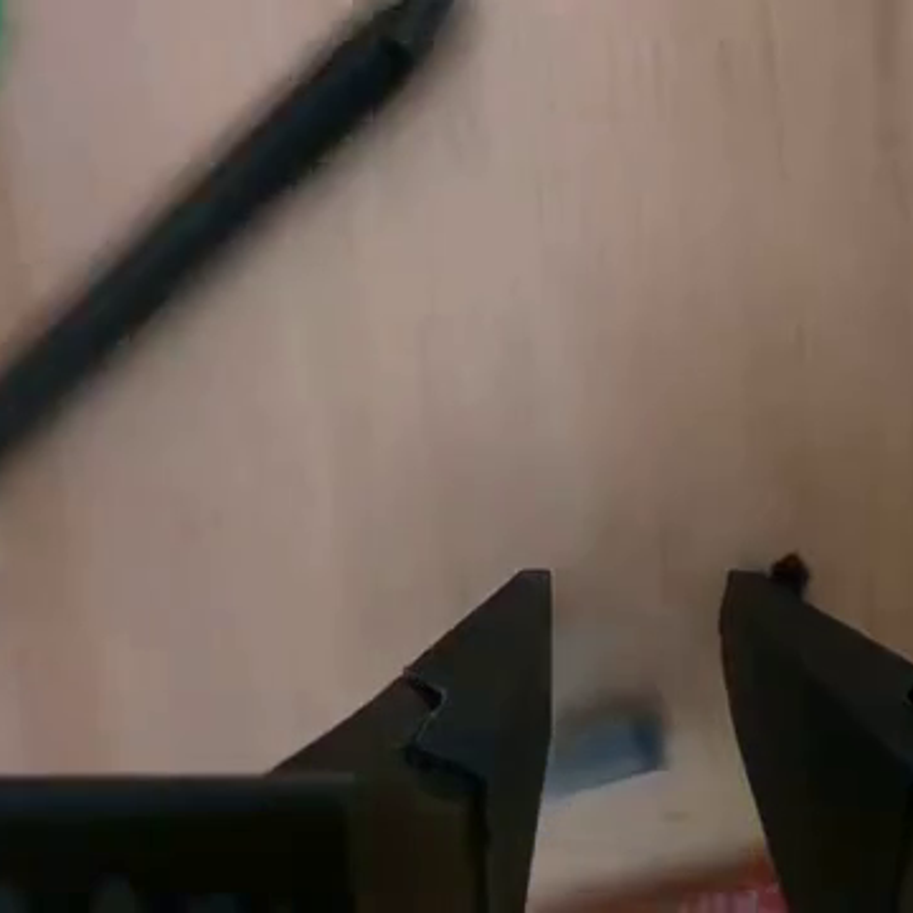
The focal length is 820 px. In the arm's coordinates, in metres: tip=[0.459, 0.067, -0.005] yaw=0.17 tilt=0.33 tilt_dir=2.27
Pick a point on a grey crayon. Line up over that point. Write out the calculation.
Grey crayon: pixel (607, 744)
Going straight down, the gripper lands at: (647, 602)
Offset right in the picture ≈ -0.005 m
Offset up in the picture ≈ -0.018 m
Picture right, in the arm's axes = (cos(yaw), sin(yaw)) = (cos(0.17), sin(0.17)) = (0.986, 0.169)
Picture up, in the arm's axes = (-sin(yaw), cos(yaw)) = (-0.169, 0.986)
Move = offset right * picture right + offset up * picture up = -0.005 * (0.986, 0.169) + (-0.018) * (-0.169, 0.986) = (-0.002, -0.019) m
Target = tip + move = (0.459, 0.067) + (-0.002, -0.019) = (0.457, 0.048) m
Length of the move = sqrt((-0.002)^2 + (-0.019)^2) = 0.019 m
Lined up already (within 0.02 m)? 0.019 < 0.02, so yes
